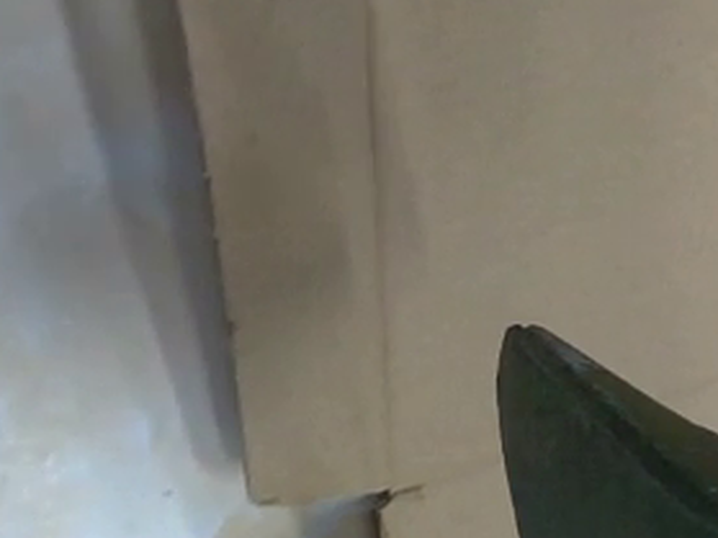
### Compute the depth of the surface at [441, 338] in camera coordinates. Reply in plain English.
It's 19.2 cm away.

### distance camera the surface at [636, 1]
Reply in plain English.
18.7 cm from the camera.

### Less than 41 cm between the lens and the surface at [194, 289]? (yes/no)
yes

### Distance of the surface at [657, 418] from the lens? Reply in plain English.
It's roughly 11.8 cm from the lens.

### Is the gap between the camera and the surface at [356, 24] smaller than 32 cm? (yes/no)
yes

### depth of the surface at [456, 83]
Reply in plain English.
It's roughly 17.6 cm from the lens.

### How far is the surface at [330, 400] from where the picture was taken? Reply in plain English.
About 18.5 cm from the camera.

